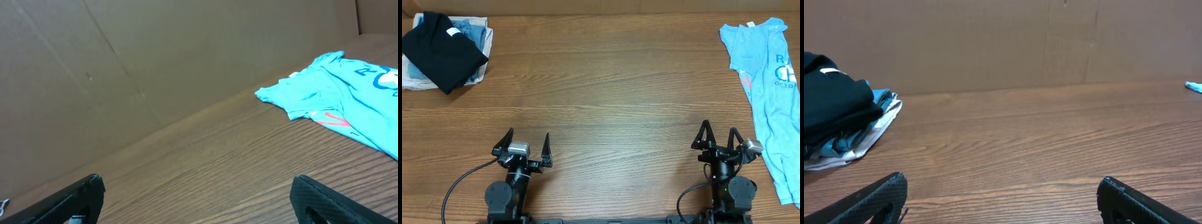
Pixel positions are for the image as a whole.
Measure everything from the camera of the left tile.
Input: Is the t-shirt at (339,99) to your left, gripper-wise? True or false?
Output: False.
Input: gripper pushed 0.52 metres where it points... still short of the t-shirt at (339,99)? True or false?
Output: False.
